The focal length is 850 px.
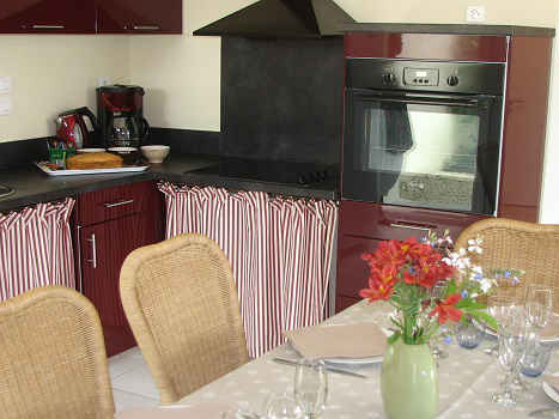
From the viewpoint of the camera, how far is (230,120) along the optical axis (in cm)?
429

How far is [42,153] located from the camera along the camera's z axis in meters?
4.04

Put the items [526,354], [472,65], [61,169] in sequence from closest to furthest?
[526,354], [472,65], [61,169]

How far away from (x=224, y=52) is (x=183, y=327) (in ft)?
7.70

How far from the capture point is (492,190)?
10.6 feet

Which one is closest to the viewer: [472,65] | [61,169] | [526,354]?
[526,354]

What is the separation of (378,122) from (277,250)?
0.73 metres

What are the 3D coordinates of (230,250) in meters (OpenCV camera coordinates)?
(-0.22, 0.18, 3.77)

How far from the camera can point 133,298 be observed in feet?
6.65

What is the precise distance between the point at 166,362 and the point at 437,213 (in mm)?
1586

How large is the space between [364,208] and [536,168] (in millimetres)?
697

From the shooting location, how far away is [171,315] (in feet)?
6.95

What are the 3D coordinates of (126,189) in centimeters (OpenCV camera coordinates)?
(-67, -9, 370)

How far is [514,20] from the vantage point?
3534 millimetres

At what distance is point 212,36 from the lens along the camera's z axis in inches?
158

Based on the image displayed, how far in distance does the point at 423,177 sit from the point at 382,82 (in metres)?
0.41

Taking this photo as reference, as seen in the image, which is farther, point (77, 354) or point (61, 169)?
point (61, 169)

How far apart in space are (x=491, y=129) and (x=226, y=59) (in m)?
1.56

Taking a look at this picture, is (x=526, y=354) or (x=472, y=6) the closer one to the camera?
(x=526, y=354)

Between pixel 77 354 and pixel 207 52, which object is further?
pixel 207 52

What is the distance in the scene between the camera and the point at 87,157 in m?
3.75

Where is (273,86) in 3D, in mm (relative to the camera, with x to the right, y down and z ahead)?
(-29, -597, 4129)

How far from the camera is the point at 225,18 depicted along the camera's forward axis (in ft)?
12.5
